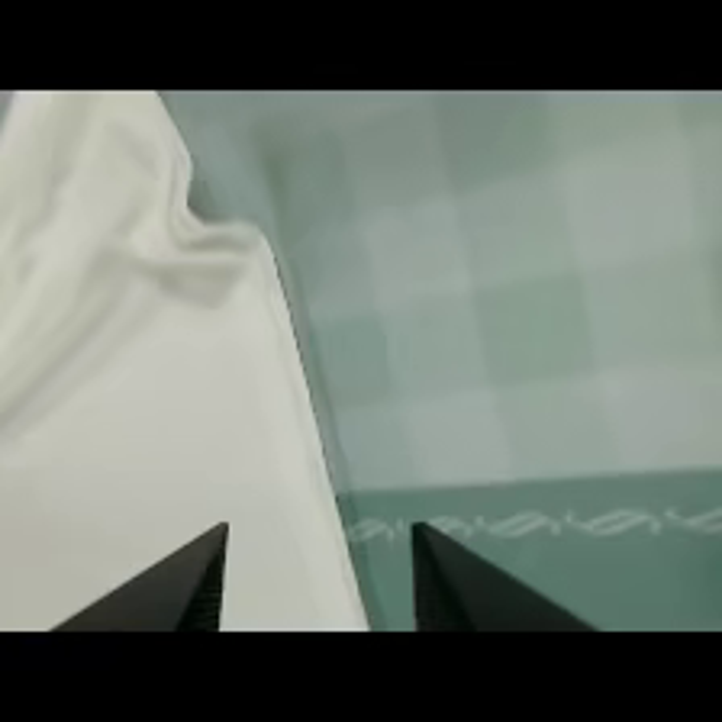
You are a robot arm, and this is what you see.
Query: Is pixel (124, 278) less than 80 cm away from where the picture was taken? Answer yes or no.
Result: Yes
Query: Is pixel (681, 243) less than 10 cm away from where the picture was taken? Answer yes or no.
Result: No
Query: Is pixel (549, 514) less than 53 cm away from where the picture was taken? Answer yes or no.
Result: Yes
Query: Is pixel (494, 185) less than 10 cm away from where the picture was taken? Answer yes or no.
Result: No
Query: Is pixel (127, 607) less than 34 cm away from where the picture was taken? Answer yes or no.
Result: Yes
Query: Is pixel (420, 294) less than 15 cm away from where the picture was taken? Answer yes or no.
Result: No
